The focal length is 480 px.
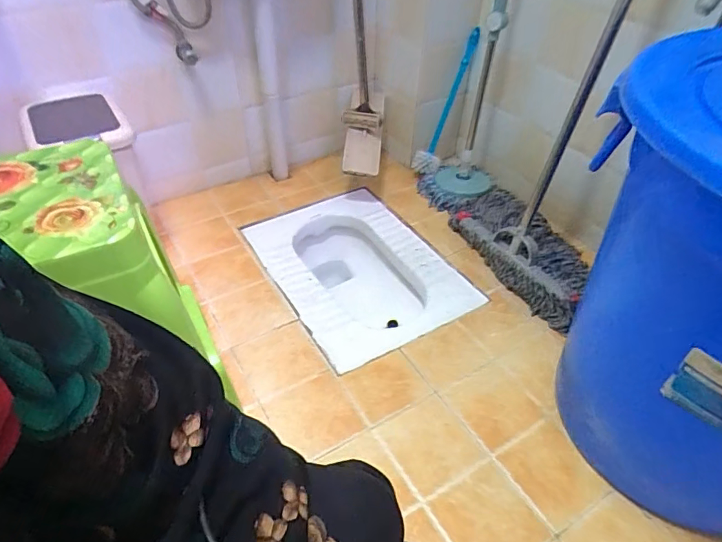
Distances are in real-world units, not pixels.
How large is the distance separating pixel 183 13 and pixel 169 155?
33.7 centimetres

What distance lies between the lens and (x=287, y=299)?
1.08 m

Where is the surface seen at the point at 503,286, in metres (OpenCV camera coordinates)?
(0.332, 0.035, 1.123)

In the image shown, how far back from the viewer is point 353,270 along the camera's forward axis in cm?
135.9

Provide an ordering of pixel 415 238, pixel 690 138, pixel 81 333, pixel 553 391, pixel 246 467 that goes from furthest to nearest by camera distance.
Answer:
pixel 415 238 > pixel 553 391 > pixel 690 138 > pixel 246 467 > pixel 81 333

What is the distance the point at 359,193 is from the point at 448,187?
24.9 cm

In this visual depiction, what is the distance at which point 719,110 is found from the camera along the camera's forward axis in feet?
1.80

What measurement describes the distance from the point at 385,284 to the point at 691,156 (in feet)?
2.70

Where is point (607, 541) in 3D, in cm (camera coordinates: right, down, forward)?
(37.2, 40.7, 72.8)

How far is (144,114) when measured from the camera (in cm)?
116.5

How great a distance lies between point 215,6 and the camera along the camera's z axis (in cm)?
103.9

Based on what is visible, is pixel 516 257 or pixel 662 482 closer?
pixel 662 482

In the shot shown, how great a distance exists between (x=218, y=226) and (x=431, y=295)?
56.8 centimetres

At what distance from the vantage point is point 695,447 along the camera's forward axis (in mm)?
692

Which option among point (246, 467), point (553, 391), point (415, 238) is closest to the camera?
point (246, 467)

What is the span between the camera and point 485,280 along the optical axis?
1.15m

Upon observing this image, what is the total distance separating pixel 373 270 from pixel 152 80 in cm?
71.6

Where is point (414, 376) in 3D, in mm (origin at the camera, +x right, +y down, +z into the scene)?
(103, 203, 929)

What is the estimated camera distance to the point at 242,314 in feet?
3.50

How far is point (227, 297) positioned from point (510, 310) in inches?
25.30

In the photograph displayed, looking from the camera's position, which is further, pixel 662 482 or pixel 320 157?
pixel 320 157

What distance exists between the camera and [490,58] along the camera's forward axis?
1339 millimetres
